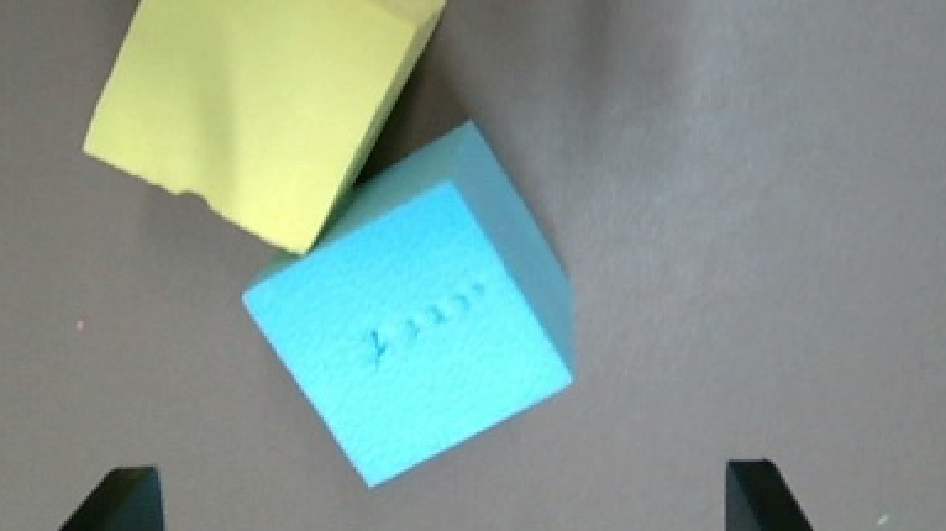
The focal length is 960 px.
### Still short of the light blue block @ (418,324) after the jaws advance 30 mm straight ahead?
yes

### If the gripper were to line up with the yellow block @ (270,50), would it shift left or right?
left

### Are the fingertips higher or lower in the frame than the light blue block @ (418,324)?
lower

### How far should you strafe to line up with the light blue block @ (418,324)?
left: 10 mm

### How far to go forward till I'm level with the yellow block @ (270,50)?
57 mm

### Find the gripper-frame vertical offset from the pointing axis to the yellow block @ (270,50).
up: 71 mm

